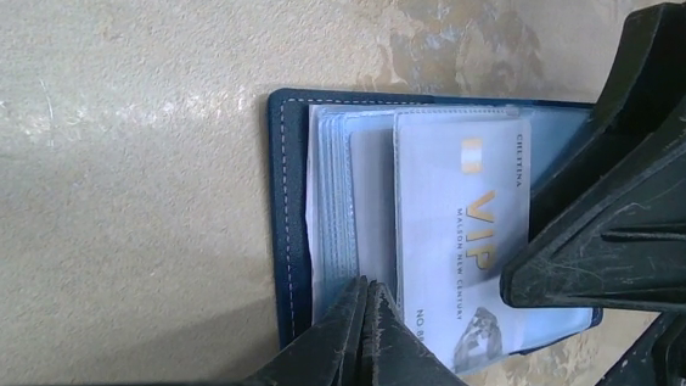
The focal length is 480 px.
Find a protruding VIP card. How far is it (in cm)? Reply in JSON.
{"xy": [462, 166], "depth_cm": 15.0}
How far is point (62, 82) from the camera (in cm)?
10.4
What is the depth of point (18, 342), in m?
0.101
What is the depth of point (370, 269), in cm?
14.9
